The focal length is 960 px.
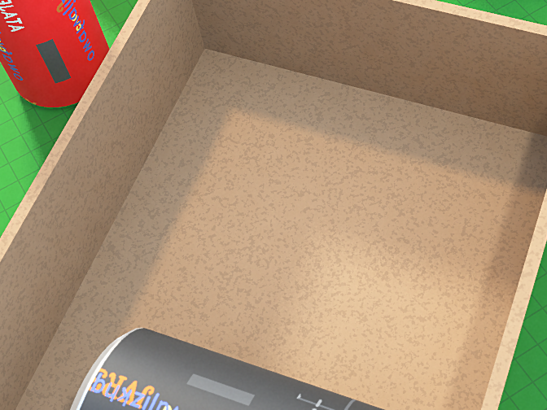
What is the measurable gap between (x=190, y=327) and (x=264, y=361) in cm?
3.8

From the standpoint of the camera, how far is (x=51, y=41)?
0.457m

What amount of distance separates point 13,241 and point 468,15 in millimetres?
211

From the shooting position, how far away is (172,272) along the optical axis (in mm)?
447

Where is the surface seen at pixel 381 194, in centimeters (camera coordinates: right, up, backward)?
(5.1, 0.5, -45.5)

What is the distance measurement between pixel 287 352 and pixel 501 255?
106 mm

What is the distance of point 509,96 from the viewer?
0.446 meters

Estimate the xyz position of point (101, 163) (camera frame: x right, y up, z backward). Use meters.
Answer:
(-0.077, 0.019, -0.434)

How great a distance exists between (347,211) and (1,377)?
0.559 feet

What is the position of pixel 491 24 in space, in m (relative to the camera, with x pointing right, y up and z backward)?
(0.093, 0.077, -0.409)

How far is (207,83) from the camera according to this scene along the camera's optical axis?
499 mm

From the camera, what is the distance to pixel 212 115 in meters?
0.488

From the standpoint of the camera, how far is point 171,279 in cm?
44.5

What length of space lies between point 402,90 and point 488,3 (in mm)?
79

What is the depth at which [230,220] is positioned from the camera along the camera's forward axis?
0.457m

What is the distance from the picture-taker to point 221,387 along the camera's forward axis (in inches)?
13.54

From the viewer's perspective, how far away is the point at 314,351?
0.421 metres

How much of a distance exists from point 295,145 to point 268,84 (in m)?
0.040
